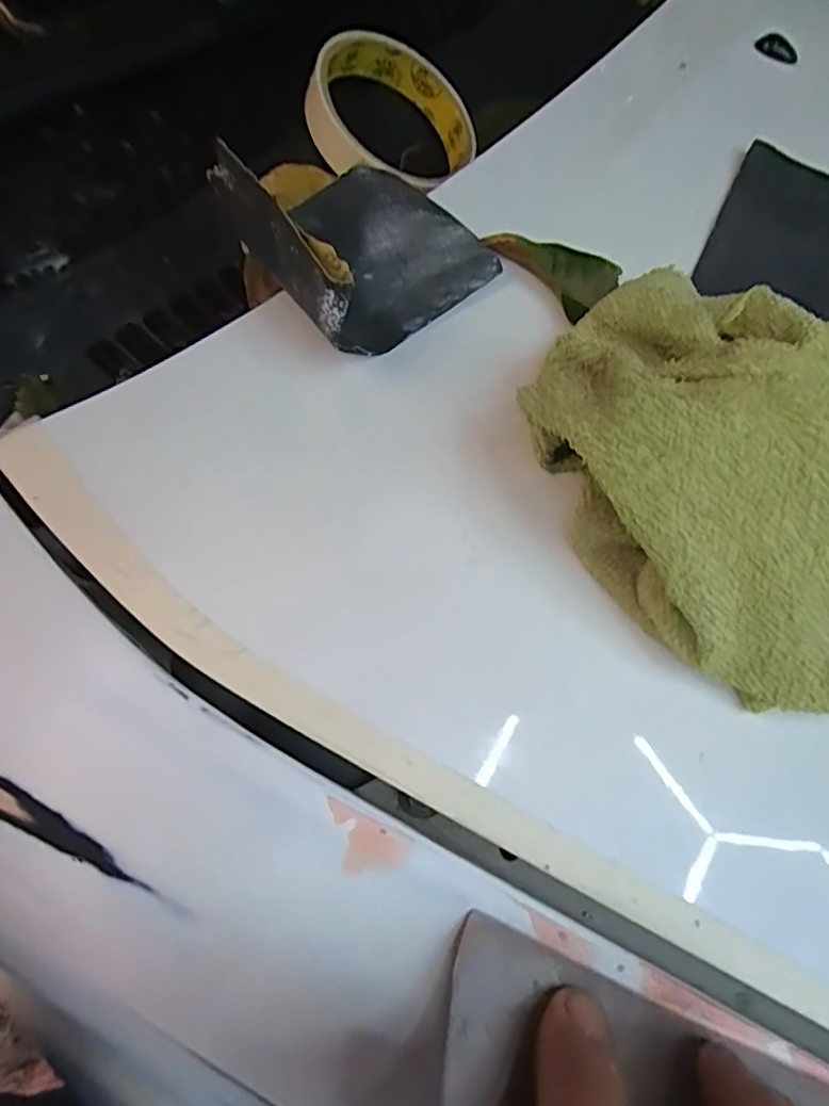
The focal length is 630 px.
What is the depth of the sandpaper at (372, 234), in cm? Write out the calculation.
Edge pixels: (217, 138), (402, 344)
True span ≈ 9.4 cm
Span in the image = sqrt((402 - 217)^2 + (344 - 138)^2) = 277 px
Depth = focal length * true span / span in the image = 630 * 9.4 / 277 = 21.4 cm
